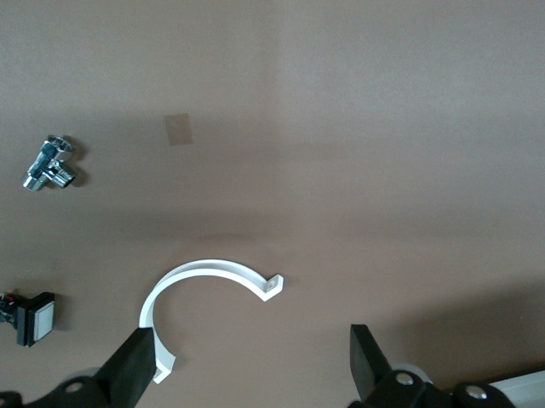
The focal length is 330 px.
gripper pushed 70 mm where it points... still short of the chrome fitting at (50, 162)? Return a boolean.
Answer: true
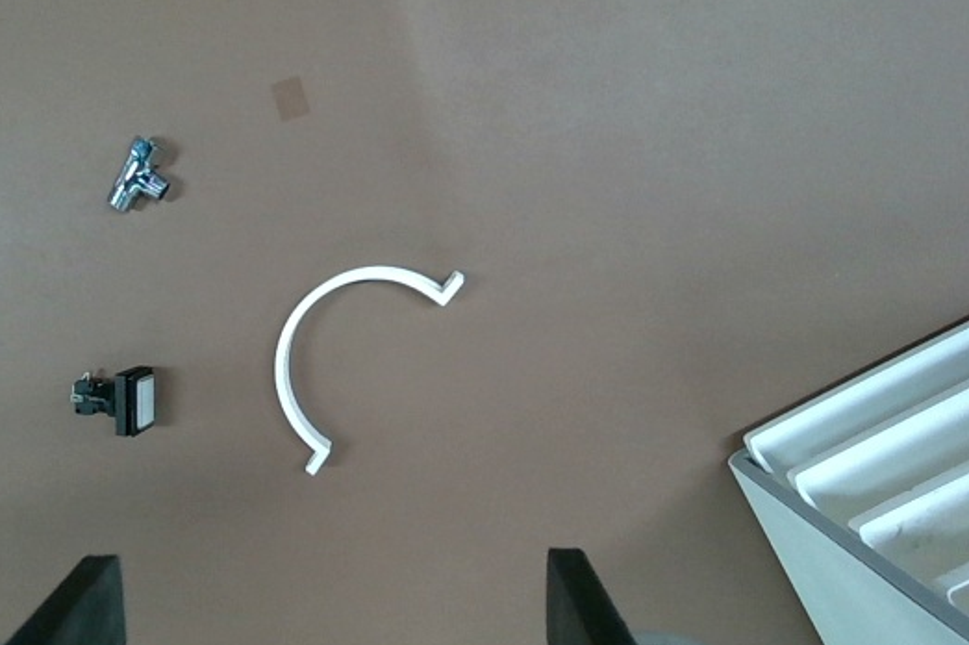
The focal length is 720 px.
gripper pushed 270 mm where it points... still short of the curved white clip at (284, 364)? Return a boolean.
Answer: true
